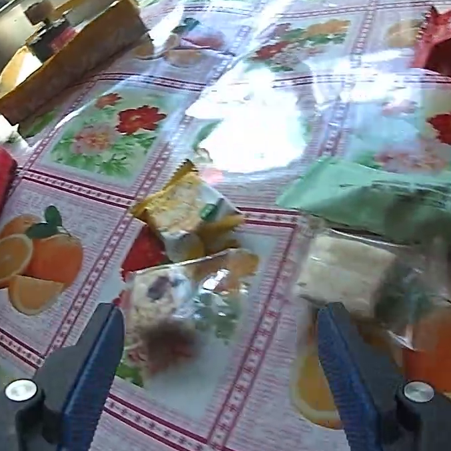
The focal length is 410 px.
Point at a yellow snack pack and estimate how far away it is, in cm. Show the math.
Pixel: (194, 222)
Opposite edges: (163, 244), (220, 194)
Size in pixels = √((220 − 163)² + (244 − 194)²) = 76 px
Physical size ≈ 4.2 cm
Distance from the camera = focal length × physical size / size in pixels = 410 × 4.2 / 76 = 22.7 cm
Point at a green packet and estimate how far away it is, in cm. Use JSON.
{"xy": [401, 207], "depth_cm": 16.7}
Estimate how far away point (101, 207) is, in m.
0.286
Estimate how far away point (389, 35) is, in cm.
28.8
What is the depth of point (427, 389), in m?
0.073
